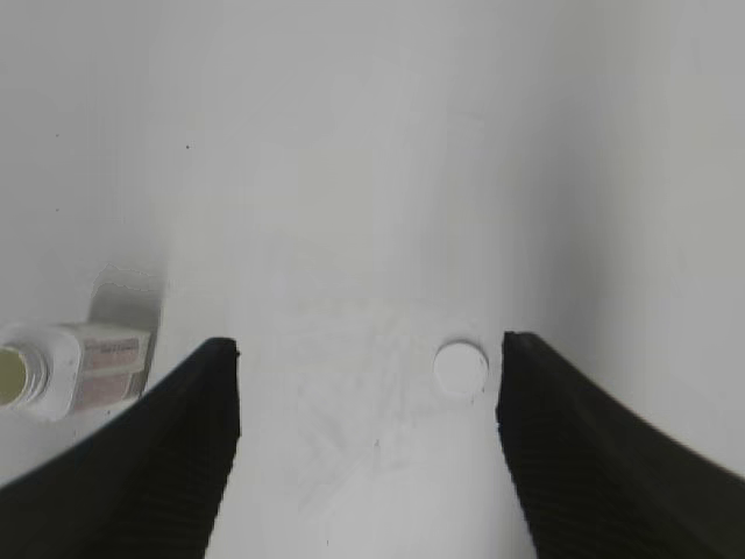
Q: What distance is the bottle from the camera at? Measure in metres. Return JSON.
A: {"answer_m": 0.360}
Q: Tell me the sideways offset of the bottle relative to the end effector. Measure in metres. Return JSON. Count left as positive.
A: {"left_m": 0.188}
